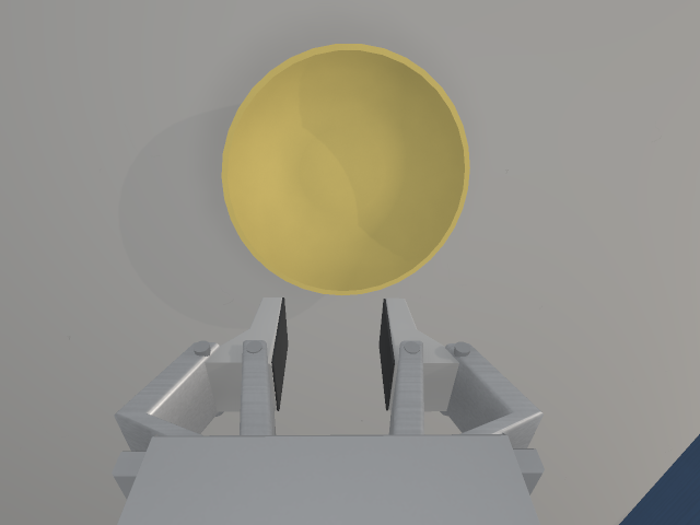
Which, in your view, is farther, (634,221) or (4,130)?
(634,221)

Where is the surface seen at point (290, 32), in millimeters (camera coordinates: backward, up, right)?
(-230, 128, -33)

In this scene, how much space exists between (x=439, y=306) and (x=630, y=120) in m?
0.179

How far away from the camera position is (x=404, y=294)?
0.987 ft

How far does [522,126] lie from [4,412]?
0.404 meters

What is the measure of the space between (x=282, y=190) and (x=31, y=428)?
9.96 inches

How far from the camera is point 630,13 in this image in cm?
25.1

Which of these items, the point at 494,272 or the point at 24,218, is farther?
the point at 494,272

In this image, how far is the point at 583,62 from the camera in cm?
25.8

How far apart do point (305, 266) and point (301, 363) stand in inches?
3.64

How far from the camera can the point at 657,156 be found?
0.289 m

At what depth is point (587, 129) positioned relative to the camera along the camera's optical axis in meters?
0.274

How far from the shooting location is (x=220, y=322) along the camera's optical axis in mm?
288

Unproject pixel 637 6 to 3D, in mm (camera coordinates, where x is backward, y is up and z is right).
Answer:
(-250, 155, 173)

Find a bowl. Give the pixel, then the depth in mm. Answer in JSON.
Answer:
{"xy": [346, 168], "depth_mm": 258}

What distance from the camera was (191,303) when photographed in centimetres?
28.0

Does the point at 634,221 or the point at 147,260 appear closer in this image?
the point at 147,260

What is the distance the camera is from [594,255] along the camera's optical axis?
1.021ft
